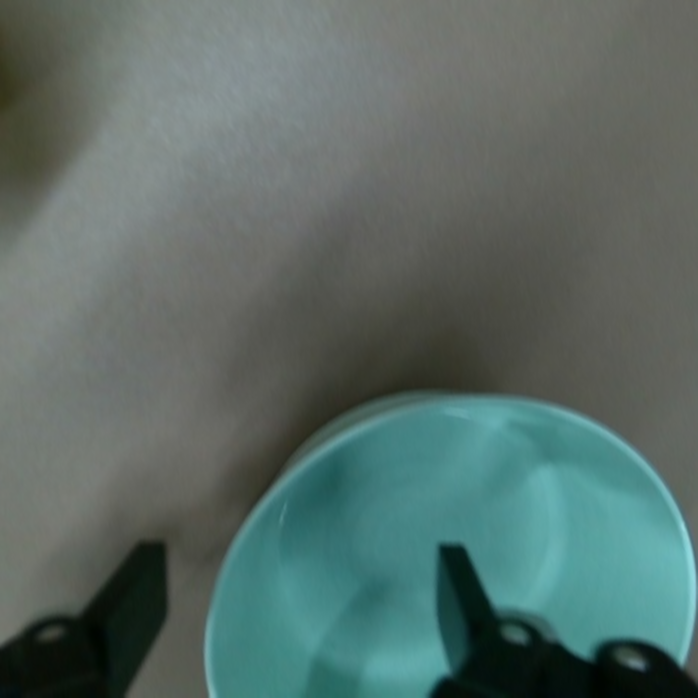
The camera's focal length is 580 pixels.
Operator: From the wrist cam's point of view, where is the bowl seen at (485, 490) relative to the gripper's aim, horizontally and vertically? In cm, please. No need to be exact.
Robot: 5 centimetres to the right and 2 centimetres up.
